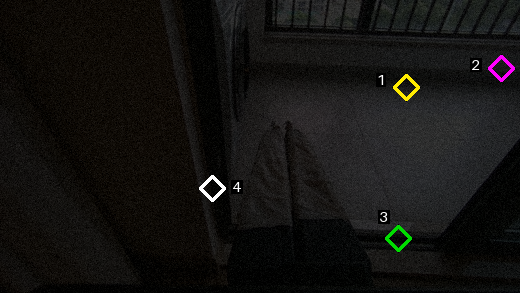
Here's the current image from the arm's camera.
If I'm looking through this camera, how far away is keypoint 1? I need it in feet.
6.5 feet
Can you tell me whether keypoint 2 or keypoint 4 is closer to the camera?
Keypoint 4
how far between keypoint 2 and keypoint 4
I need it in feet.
8.8 feet
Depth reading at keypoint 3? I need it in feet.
3.3 feet
